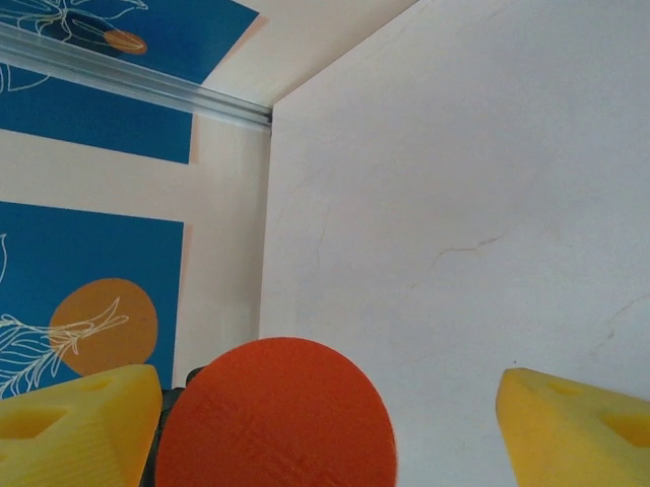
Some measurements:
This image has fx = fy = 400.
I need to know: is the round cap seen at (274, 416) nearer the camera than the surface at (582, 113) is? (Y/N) Y.
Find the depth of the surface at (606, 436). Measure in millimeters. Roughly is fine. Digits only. 62
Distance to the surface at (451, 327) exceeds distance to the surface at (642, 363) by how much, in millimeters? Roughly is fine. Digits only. 124
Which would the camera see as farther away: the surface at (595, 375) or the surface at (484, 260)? surface at (484, 260)
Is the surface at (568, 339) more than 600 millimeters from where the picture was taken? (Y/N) N.
